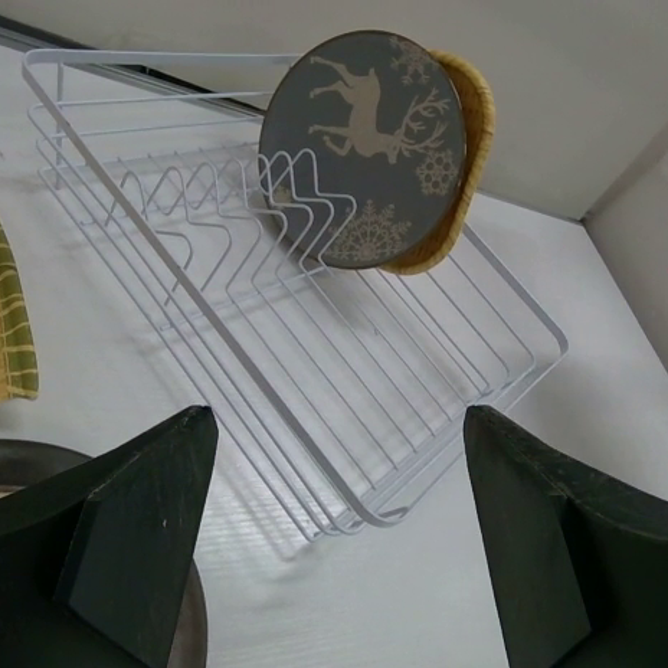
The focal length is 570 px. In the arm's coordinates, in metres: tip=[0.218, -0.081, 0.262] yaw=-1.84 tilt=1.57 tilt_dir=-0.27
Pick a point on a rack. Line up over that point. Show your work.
Rack: at (369, 390)
Going straight down, the gripper lands at: (138, 626)
Gap right in the picture: about 0.157 m
Gap up in the picture: about 0.220 m
Picture right, in the arm's axes = (cos(yaw), sin(yaw)) = (cos(-1.84), sin(-1.84)) = (-0.266, -0.964)
Picture up, in the arm's axes = (-sin(yaw), cos(yaw)) = (0.964, -0.266)
Move = gap right * picture right + gap up * picture up = 0.157 * (-0.266, -0.964) + 0.220 * (0.964, -0.266) = (0.170, -0.210) m
Goal = tip + move = (0.218, -0.081) + (0.170, -0.210) = (0.388, -0.291) m
Distance to move = sqrt(0.170^2 + (-0.210)^2) = 0.270 m
Already lined up (within 0.02 m)? 0.270 >= 0.02, so no
